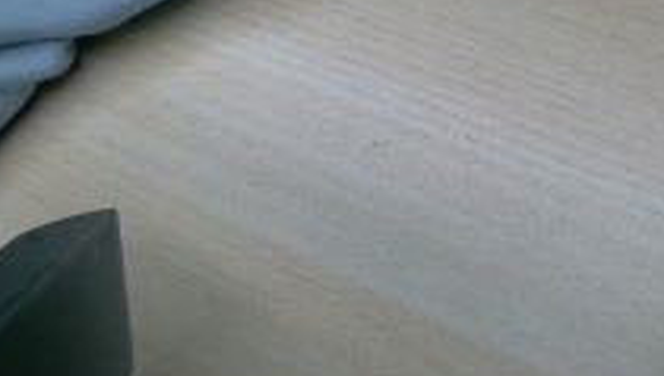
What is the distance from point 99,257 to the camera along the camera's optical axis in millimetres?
79

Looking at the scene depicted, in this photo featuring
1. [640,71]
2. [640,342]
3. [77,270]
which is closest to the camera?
[77,270]

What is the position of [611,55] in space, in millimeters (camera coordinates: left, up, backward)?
(-51, 24, -122)

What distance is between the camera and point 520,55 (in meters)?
0.12

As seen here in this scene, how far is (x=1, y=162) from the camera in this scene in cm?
12.4

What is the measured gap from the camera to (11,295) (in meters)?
0.07

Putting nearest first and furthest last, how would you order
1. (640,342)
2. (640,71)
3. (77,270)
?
(77,270)
(640,342)
(640,71)

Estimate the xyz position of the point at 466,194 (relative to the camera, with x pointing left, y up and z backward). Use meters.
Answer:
(-0.022, -0.001, -0.112)

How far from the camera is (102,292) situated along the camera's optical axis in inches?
3.13

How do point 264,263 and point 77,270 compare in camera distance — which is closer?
point 77,270

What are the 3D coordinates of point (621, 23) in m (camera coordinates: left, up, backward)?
(-0.054, 0.031, -0.125)

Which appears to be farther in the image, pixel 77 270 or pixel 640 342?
pixel 640 342

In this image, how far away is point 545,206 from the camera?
11.0 centimetres

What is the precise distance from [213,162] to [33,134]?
3.4cm

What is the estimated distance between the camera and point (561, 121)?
11.7 centimetres

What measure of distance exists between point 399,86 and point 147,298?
56 mm

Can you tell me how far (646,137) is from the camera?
11.4 centimetres

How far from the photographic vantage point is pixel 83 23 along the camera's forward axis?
0.415 feet

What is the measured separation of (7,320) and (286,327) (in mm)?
48

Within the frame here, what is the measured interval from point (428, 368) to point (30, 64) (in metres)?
0.09

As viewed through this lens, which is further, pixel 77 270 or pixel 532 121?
pixel 532 121

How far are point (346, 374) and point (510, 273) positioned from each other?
3.0 cm
